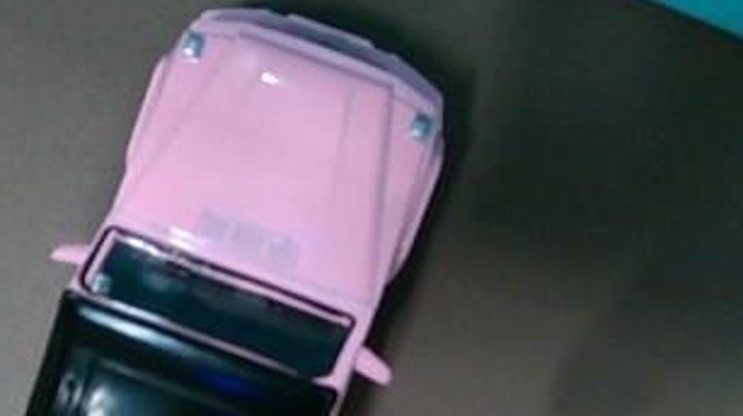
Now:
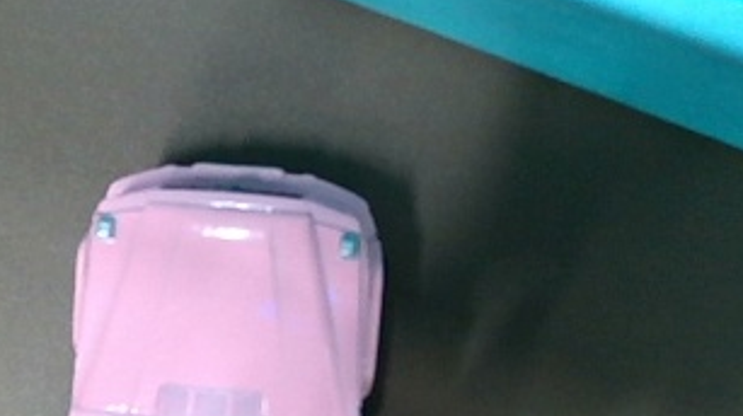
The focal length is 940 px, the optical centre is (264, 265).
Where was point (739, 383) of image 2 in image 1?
[631, 233]
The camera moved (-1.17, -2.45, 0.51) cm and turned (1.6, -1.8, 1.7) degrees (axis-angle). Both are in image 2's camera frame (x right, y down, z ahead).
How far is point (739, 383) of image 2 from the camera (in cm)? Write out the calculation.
Match in image 1: (631, 233)
Lens distortion: small
With the camera's turn undone = (631, 233) rotated by (-1.6, 1.8, -1.7) degrees = (664, 248)
Parallax in y = 248 - 383 = -135 px
Pixels from centre = 248 - 265 = -17 px
Depth = (focal length · move down - pixels from centre · move ahead) / parallax = (940 · (-2.45) - (-17) · 0.51) / (-135) = (-2303 - (-8.67)) / (-135) = -2294.33 / (-135) = 17.0 cm
